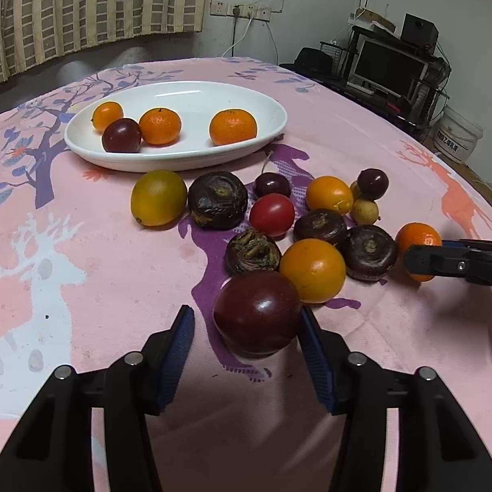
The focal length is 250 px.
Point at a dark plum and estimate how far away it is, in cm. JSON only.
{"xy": [257, 312], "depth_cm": 10.2}
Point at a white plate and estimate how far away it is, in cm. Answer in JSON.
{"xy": [272, 106], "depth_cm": 28.1}
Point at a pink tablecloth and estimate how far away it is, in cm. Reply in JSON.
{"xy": [87, 268], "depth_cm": 14.1}
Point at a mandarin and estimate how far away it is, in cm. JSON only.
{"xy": [418, 236], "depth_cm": 14.0}
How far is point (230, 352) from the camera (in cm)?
12.2
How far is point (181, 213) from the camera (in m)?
0.180
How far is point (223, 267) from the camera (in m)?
0.156
